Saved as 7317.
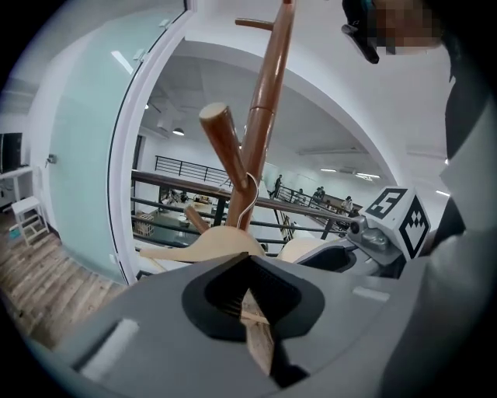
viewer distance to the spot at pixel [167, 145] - 5.5 m
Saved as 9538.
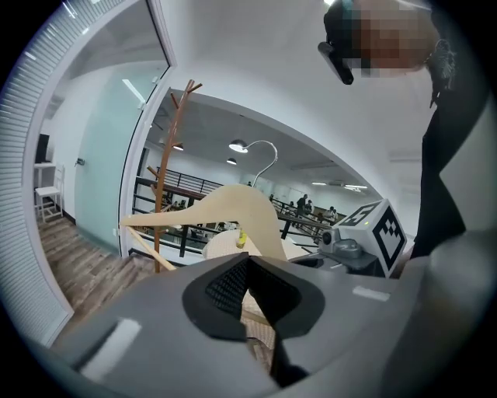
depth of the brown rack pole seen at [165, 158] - 0.5 m
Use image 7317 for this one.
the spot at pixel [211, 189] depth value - 0.9 m
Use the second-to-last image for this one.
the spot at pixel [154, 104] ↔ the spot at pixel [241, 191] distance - 4.8 m
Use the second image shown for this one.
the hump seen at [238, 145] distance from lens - 2.9 m
